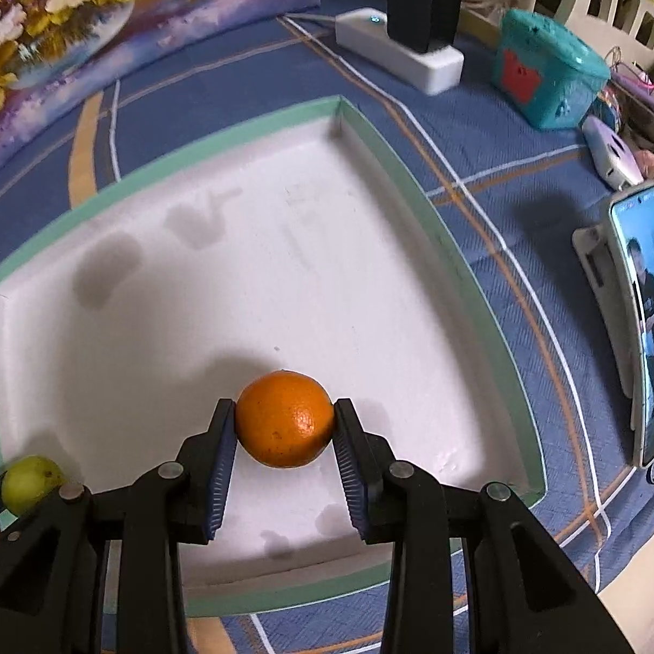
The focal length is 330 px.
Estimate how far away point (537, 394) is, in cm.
12.8
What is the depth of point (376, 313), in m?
0.15
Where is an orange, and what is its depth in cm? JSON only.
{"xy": [284, 414], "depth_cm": 9.9}
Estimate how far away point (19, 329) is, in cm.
18.8
